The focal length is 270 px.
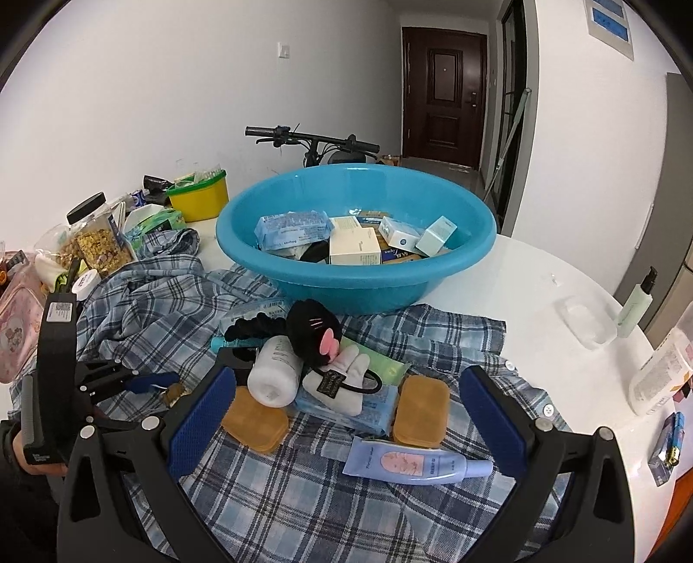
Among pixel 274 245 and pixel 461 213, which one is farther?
pixel 461 213

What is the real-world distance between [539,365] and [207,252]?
1.703 feet

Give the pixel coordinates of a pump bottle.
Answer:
[637,301]

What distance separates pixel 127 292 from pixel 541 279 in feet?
2.059

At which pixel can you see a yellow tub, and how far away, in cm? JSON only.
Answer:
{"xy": [202, 197], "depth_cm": 48.8}

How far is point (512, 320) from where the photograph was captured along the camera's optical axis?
28.1 cm

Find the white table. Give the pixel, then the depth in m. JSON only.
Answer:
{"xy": [542, 277], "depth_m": 0.341}

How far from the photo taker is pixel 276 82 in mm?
989

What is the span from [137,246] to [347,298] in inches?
17.26

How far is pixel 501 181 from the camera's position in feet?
7.150

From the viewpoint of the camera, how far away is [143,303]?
27.7 cm

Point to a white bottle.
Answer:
(661, 373)

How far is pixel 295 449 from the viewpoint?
18.1cm

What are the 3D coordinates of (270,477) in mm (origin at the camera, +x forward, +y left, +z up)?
(162, 58, -146)

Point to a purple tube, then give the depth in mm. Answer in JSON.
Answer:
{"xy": [416, 466], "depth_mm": 158}

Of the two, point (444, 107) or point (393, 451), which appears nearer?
point (393, 451)

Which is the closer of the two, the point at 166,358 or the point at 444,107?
the point at 166,358

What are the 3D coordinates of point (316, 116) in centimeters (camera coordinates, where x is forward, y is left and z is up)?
(141.4, 18.7, 109.1)

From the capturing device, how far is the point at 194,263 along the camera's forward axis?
0.347 meters

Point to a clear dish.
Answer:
(585, 323)

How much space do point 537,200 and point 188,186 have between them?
157.7 centimetres

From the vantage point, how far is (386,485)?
154 millimetres

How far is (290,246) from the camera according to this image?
28.9 cm
